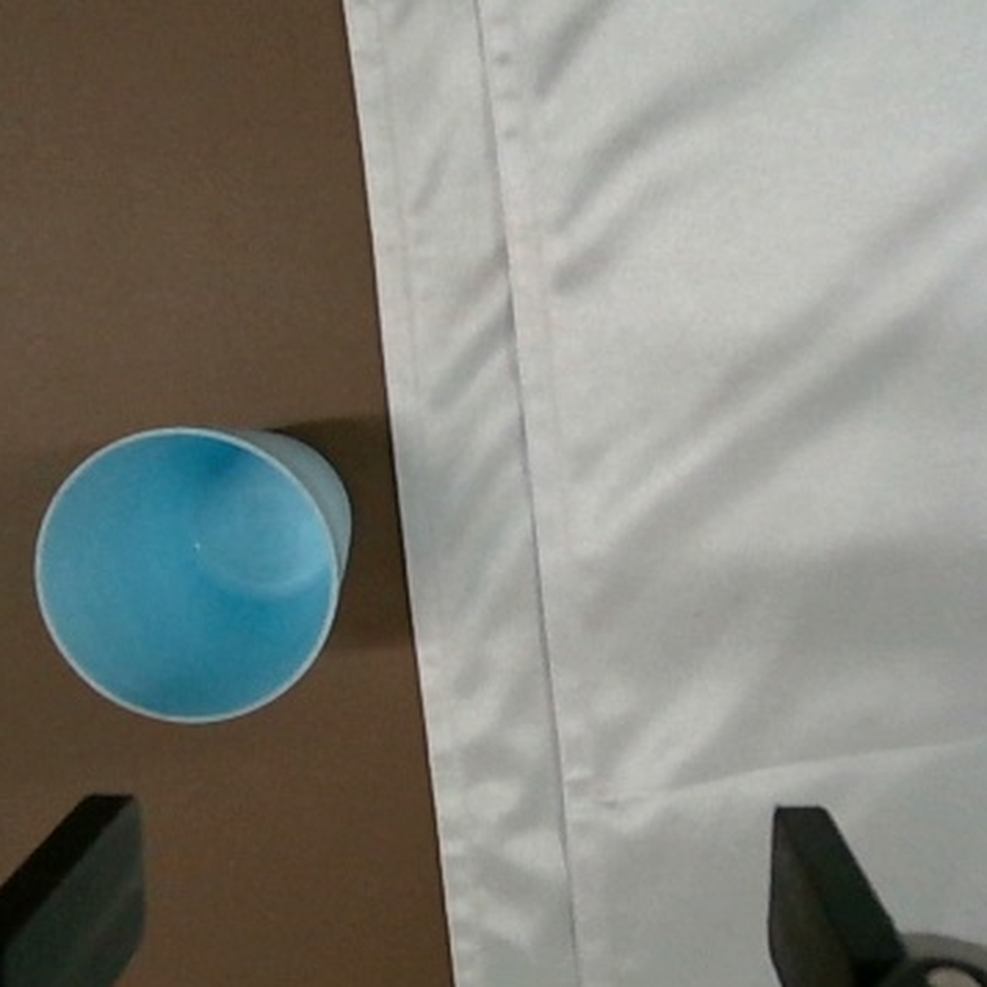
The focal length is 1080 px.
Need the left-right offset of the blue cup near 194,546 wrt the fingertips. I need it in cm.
It's 9.8 centimeters to the left.
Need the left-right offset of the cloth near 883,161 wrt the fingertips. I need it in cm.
It's 12.2 centimeters to the right.
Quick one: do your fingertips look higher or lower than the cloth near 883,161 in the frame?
In the frame, the fingertips appear lower than the cloth near 883,161.
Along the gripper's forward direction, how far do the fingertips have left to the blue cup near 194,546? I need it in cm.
Still 18.8 centimeters.
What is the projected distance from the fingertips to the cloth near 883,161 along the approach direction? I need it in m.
About 0.184 meters.
